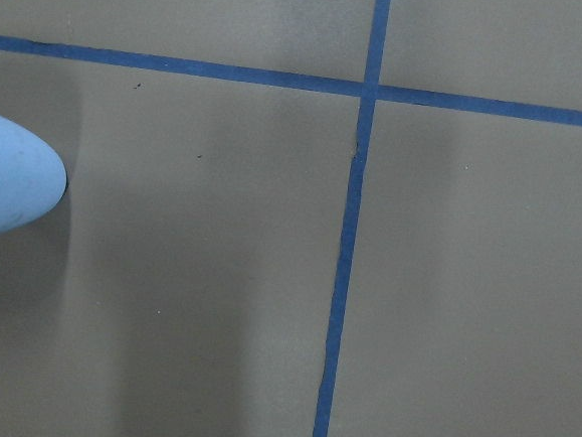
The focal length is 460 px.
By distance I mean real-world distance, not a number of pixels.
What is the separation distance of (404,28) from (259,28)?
99 mm

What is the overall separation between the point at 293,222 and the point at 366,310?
80mm

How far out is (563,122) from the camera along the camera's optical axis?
1.043 ft

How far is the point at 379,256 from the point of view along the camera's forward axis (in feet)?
1.060

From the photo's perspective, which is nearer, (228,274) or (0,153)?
(0,153)

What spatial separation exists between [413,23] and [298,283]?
0.195 meters

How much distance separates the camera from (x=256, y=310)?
326 millimetres

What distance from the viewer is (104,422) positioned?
330mm

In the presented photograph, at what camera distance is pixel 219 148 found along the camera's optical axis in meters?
0.321

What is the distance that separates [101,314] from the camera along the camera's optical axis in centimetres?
32.7

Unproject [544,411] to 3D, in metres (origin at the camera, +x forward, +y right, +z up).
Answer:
(0.326, 0.175, -0.133)

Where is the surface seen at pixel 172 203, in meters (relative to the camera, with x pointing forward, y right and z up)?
(0.323, -0.083, 0.010)

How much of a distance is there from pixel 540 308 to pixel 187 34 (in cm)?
30.8

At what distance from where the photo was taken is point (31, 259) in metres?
0.326

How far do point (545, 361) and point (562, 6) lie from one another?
0.243 meters

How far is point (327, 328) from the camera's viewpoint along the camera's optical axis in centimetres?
32.6

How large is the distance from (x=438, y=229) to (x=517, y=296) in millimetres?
71

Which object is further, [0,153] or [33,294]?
[33,294]

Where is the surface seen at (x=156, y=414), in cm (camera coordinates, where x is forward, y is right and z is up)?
(32.9, -9.5, -13.8)

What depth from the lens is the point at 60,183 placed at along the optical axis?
1.024 ft
